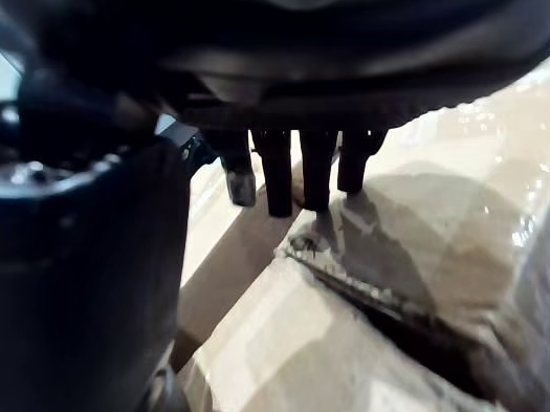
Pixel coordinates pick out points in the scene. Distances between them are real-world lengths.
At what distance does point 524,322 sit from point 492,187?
0.119ft

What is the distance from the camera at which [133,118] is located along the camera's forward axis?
2.22 inches

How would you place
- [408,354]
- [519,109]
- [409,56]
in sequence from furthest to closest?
1. [519,109]
2. [408,354]
3. [409,56]

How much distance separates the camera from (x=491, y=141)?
3.71 inches

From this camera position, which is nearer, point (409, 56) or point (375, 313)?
point (409, 56)

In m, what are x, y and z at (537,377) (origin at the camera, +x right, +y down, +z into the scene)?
(0.051, 0.034, 0.059)

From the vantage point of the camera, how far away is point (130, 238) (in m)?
0.051

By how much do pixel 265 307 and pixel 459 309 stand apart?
6.0 cm

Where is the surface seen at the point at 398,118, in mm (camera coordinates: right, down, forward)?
(26, -18, 64)

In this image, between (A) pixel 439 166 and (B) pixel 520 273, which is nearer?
(B) pixel 520 273

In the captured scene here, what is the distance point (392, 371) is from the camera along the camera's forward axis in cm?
6.8

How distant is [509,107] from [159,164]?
0.109 meters

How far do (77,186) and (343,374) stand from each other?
2.69 inches

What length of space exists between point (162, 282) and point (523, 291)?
7.3 centimetres

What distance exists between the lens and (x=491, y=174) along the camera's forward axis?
0.086m

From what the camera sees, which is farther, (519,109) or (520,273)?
(519,109)

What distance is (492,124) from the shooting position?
99mm

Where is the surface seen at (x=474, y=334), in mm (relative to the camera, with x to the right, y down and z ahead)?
(40, 26, 62)

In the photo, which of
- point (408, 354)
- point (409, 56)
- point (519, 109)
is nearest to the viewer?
point (409, 56)

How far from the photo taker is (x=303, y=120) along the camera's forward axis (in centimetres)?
6.4

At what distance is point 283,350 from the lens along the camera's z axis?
91 millimetres

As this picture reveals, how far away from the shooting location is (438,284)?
0.074m

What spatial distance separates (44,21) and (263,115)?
36 millimetres
